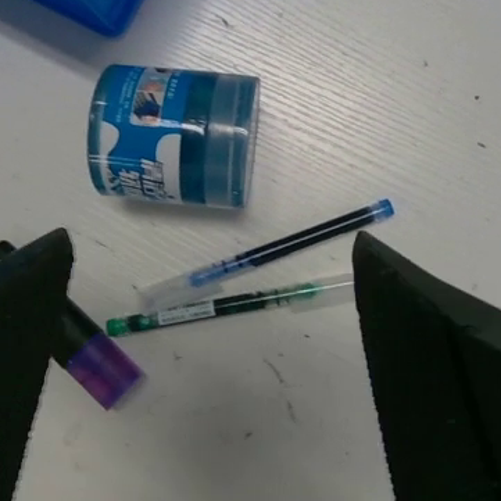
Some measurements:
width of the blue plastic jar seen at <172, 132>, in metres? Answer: 0.071 metres.
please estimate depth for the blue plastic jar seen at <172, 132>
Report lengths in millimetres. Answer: 231 millimetres.
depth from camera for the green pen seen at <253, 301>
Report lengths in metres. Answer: 0.285 metres.
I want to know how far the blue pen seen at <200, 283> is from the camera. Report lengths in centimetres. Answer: 28.8 centimetres.
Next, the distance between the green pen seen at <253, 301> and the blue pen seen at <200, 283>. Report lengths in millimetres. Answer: 29 millimetres.
